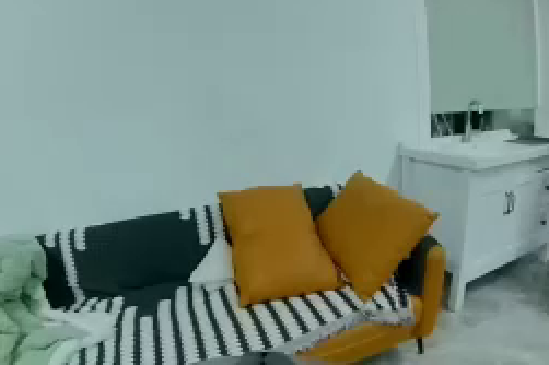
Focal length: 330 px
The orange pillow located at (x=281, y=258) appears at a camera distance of 1.22 m.
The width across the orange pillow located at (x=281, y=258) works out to 0.34 m.
